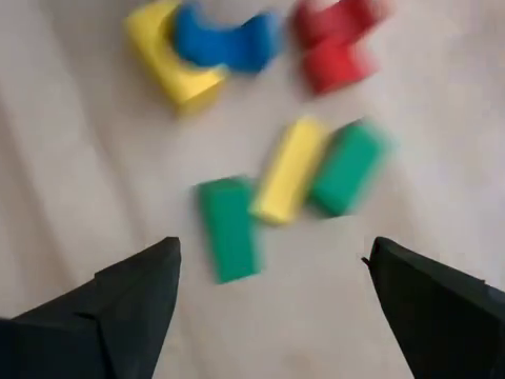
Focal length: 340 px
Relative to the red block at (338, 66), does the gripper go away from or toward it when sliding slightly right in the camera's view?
toward
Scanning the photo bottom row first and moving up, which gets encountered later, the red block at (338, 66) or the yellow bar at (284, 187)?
the red block
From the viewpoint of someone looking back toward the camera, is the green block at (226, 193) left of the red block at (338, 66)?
no
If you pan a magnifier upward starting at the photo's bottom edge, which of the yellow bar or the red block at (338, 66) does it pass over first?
the yellow bar
